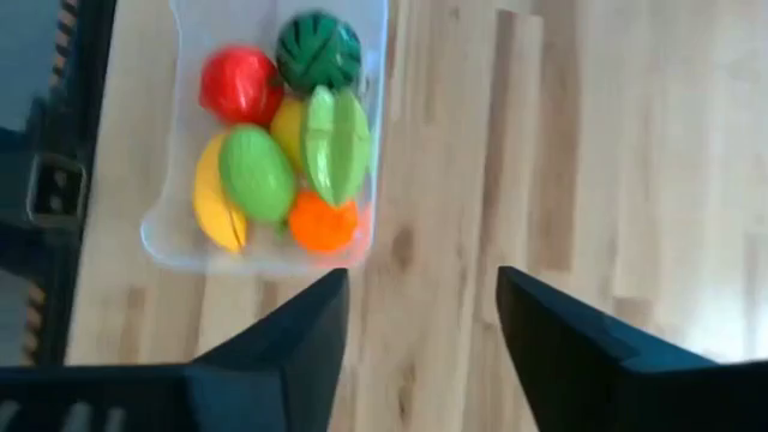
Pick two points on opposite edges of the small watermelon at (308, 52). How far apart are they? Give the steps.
True size: about 6.4 cm
Edges: (275, 58), (360, 45)
Size in the image = sqrt((360 - 275)^2 + (58 - 45)^2) = 86 px
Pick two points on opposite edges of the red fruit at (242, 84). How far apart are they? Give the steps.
True size: about 5.7 cm
Edges: (201, 83), (281, 86)
Size in the image = sqrt((281 - 201)^2 + (86 - 83)^2) = 80 px
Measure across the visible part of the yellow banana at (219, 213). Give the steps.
True size: about 7.5 cm
Edges: (204, 151), (229, 251)
Size in the image = sqrt((229 - 204)^2 + (251 - 151)^2) = 103 px
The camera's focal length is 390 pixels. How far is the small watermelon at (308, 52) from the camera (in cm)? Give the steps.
Distance = focal length * true size / size in the image = 390 * 6.4 / 86 = 29.0 cm
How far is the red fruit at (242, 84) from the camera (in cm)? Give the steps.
Distance = focal length * true size / size in the image = 390 * 5.7 / 80 = 27.8 cm
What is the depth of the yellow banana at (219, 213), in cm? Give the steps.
Distance = focal length * true size / size in the image = 390 * 7.5 / 103 = 28.4 cm
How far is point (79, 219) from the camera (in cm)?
29.4
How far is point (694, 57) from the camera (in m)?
0.39
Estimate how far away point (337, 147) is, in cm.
26.1
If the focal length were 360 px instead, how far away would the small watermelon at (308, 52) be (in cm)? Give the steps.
Distance = focal length * true size / size in the image = 360 * 6.4 / 86 = 26.8 cm
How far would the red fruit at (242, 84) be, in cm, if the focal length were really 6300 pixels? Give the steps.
Distance = focal length * true size / size in the image = 6300 * 5.7 / 80 = 448.9 cm
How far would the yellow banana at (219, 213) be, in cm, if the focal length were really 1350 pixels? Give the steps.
Distance = focal length * true size / size in the image = 1350 * 7.5 / 103 = 98.3 cm
